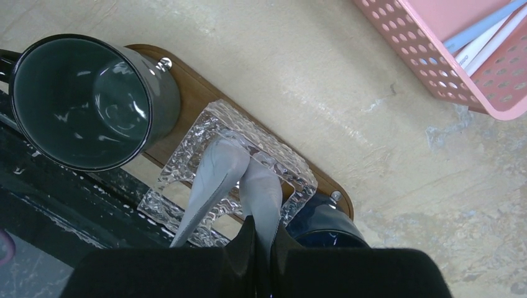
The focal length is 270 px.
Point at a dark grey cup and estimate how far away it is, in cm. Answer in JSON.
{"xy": [94, 93], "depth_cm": 24.4}
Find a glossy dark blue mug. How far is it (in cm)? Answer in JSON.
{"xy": [320, 226], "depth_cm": 21.0}
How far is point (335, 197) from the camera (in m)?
0.289
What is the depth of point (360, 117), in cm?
29.7
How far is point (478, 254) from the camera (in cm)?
34.7
